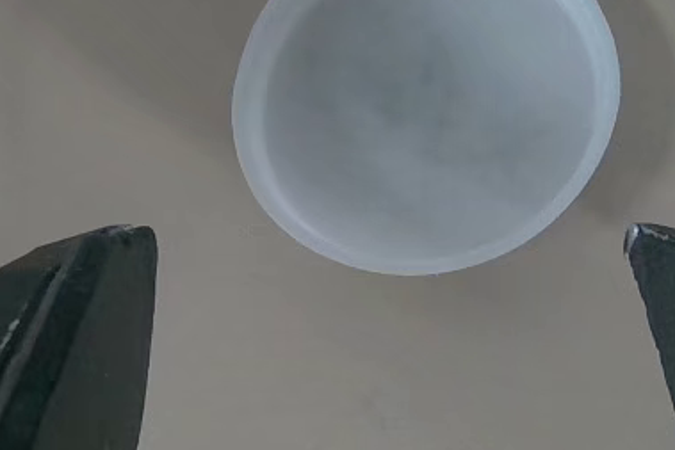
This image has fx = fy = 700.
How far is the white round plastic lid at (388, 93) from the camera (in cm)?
11.7
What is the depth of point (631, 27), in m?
0.12
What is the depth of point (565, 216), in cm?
11.3
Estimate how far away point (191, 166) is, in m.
0.13
